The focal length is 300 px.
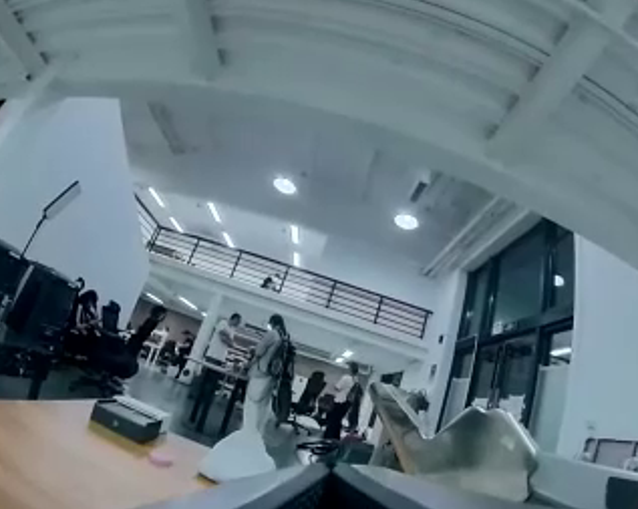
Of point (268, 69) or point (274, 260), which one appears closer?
point (268, 69)

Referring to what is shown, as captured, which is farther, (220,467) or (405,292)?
(405,292)

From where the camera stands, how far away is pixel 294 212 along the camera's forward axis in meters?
6.874

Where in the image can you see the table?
[15, 463]

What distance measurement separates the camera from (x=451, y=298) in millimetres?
6124

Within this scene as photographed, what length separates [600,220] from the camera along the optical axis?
5.190ft

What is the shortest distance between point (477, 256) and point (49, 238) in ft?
22.268

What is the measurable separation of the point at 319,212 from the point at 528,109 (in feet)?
18.307

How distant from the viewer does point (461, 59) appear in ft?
4.657

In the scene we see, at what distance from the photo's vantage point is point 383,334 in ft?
20.749

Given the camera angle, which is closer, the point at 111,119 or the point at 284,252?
the point at 111,119

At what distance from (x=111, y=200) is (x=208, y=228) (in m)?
3.385

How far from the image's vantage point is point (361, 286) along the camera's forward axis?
6.656 metres

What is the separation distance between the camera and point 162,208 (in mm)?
7245

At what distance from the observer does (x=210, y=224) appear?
23.417 feet

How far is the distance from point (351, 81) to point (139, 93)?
1503mm

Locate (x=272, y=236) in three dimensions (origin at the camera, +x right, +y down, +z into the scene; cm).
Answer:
(-106.7, -43.1, 702.8)

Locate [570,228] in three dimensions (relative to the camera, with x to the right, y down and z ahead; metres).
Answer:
(1.706, -0.246, 1.744)
